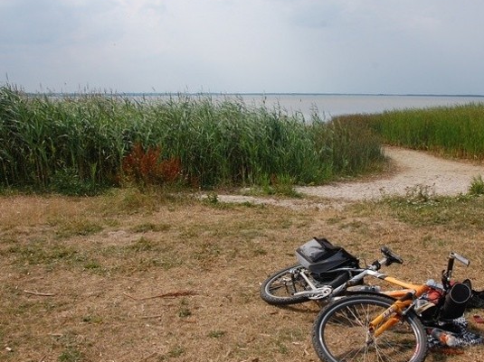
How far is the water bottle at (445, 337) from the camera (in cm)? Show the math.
Opposite edges: (430, 333), (459, 343)
Real size ≈ 18.2 cm
Size in pixels = √((459 - 430)² + (343 - 333)²) = 31 px
Focal length ≈ 560 px
Distance = focal length × real size / size in pixels = 560 × 18.2 / 31 = 328.8 cm
